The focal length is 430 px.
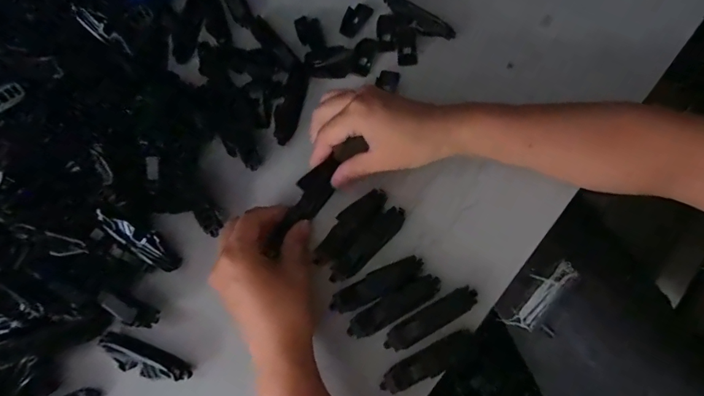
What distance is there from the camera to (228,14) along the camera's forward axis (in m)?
0.46

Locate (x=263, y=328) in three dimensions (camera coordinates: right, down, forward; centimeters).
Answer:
(-5.9, 9.0, 30.7)

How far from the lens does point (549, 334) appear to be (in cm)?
43.5

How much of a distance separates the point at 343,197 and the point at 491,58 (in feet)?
0.66

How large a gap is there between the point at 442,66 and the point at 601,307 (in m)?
0.29

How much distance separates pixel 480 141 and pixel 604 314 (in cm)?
22.8

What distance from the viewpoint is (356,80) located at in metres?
0.42

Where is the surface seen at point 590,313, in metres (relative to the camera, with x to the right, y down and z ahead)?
(0.239, 0.116, 0.413)

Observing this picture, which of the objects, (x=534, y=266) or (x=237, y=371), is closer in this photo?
(x=237, y=371)

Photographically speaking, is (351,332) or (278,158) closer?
(351,332)

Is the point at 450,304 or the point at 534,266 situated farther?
the point at 534,266

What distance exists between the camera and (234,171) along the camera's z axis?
0.41 m

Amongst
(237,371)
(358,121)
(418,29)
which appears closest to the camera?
(358,121)

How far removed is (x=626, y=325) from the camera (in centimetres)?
39.6

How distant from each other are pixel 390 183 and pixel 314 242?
83mm

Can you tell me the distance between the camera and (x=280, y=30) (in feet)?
1.46

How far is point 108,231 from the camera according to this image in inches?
15.22

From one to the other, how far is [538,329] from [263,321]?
295 millimetres

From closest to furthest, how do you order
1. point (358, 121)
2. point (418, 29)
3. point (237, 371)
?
point (358, 121) < point (237, 371) < point (418, 29)

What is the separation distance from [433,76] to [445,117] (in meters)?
0.09

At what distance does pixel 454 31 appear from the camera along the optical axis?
413mm

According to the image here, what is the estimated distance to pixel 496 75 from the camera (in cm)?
40.2

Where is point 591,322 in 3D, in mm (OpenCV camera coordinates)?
(239, 125, 411)
